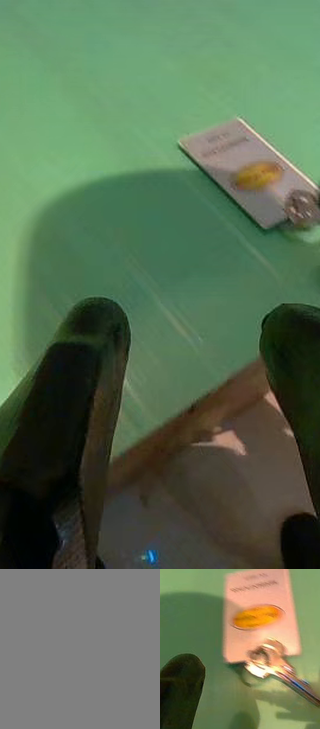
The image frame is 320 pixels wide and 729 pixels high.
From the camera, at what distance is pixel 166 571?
0.223 m

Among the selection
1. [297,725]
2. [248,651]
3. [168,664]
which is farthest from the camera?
[248,651]

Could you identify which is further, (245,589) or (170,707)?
(245,589)

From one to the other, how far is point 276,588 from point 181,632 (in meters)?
0.076

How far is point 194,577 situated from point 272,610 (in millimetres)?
86

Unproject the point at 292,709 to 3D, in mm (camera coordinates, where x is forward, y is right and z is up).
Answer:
(120, 28, -32)

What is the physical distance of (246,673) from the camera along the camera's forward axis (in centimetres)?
14.0

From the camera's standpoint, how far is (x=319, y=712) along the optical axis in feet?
0.376

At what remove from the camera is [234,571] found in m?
0.189

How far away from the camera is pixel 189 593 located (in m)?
0.194

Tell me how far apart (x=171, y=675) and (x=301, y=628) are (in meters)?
0.090

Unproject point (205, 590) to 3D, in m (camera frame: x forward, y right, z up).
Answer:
(0.189, -0.028, 0.047)

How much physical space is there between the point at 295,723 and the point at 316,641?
50mm

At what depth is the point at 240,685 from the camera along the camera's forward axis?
5.40 inches

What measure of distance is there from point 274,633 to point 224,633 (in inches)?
1.34

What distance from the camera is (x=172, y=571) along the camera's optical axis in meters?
0.220

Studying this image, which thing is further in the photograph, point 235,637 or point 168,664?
point 235,637

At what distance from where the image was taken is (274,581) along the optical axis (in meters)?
0.166

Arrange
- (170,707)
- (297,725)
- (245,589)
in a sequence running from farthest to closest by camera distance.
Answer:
1. (245,589)
2. (297,725)
3. (170,707)

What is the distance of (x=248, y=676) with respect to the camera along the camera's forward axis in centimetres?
13.9

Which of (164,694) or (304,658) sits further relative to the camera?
(304,658)

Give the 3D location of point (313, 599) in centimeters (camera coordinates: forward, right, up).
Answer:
(15.0, 4.9, 3.3)
